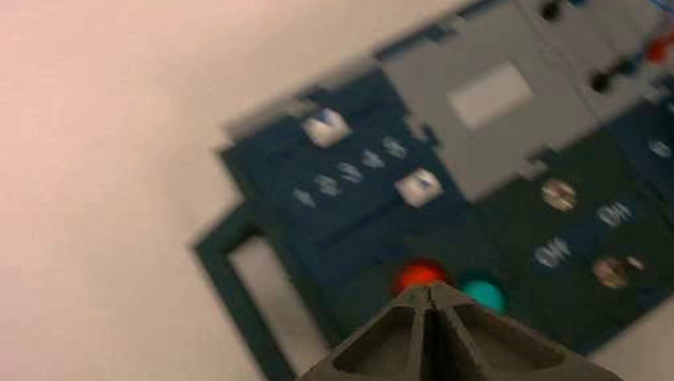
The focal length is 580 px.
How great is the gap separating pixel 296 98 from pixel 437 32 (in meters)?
0.097

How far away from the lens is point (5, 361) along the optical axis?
1.260 ft

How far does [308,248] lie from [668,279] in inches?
8.30

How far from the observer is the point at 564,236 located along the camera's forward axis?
32.5cm

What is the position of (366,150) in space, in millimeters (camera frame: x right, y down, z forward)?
(18, -23, 335)

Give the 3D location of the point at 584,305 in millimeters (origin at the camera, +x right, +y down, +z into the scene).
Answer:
(142, 66, 316)

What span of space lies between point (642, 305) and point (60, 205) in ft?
1.248

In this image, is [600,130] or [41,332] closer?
[600,130]

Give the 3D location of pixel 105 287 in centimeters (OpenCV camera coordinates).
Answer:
(-15.2, 6.5, 39.6)

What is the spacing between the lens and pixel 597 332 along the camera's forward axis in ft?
1.026

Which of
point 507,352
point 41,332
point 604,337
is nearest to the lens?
point 507,352

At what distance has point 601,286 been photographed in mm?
319

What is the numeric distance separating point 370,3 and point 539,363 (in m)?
0.403

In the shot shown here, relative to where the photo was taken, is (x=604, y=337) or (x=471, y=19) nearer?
(x=604, y=337)

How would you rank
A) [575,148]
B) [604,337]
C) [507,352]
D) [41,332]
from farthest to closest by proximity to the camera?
[41,332] → [575,148] → [604,337] → [507,352]

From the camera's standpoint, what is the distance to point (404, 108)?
0.342m

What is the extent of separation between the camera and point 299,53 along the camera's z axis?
440 millimetres

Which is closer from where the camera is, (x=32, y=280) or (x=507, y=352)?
(x=507, y=352)

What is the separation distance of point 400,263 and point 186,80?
219 mm

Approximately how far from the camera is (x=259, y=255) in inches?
14.89

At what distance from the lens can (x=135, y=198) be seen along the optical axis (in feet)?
1.347

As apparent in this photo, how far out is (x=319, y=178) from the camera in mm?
331

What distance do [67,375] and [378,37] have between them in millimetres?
319
